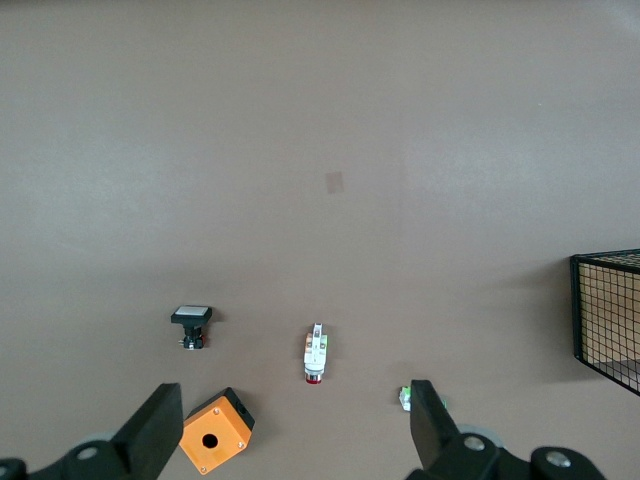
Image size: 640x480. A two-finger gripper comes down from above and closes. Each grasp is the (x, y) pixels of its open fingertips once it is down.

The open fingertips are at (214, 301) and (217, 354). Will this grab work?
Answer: No

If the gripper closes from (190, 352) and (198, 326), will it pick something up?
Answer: No

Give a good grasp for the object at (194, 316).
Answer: [[165, 313], [220, 327]]

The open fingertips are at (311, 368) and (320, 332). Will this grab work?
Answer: No

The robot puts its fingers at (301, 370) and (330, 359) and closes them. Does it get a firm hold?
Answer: Yes

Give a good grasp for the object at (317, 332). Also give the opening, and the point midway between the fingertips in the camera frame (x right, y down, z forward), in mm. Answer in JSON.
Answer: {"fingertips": [[298, 350], [331, 354]], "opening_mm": 49, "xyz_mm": [-12, 159, 570]}

